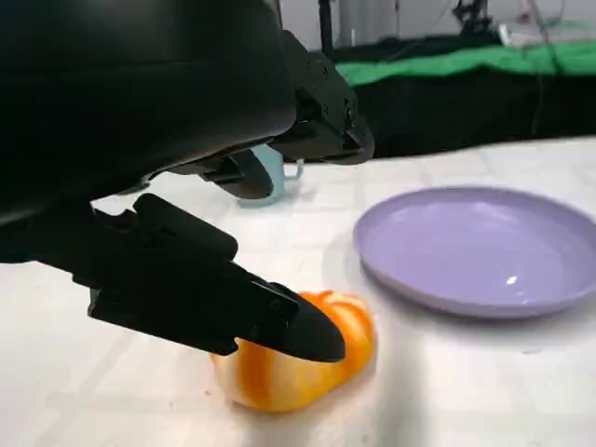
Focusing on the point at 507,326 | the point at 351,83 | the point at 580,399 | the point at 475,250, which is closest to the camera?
the point at 580,399

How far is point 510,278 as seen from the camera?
0.287 meters

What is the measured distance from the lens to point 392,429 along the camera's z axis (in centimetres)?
19.4

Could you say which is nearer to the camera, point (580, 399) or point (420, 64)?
point (580, 399)

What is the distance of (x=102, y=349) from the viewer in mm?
277

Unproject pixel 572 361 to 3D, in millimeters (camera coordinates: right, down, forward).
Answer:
(160, 82, 215)

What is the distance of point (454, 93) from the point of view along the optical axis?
747mm

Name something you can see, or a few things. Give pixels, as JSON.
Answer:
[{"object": "bread", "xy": [307, 368]}]

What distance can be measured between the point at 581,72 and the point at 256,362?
0.806 m

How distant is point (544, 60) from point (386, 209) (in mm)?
582

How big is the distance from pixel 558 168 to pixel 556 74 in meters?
0.341

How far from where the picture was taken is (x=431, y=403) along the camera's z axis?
204 millimetres

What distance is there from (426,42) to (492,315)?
104.9 centimetres

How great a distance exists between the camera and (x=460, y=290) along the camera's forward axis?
28.2 centimetres

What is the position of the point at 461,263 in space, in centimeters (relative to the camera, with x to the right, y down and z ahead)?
(13.6, 3.3, 31.4)

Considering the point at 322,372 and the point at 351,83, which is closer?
the point at 322,372

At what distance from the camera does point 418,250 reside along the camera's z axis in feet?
1.112

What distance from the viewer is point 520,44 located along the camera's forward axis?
0.870 metres
